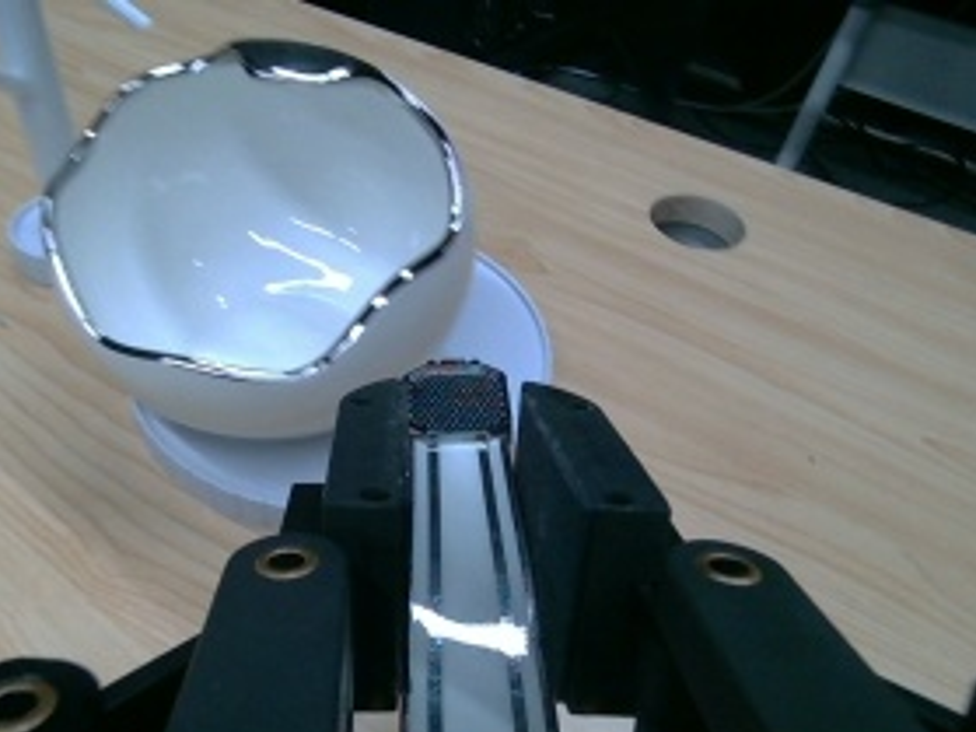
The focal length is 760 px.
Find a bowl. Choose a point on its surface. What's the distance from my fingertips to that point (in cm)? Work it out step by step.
Where the fingertips would meet: pixel (461, 464), depth ≈ 11.2 cm
Bowl: pixel (260, 232), depth ≈ 30.1 cm
Ahead = object depth - fingertip depth = 30.1 - 11.2 = 18.9 cm
Right of the fingertips ≈ -6.4 cm
Down from the fingertips ≈ -8.0 cm
Distance = √(ahead² + right² + down²) = √(18.9² + (-6.4)² + (-8.0)²) = 21.5 cm
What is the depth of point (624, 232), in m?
0.388
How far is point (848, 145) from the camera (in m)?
1.765
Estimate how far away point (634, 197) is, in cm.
40.9
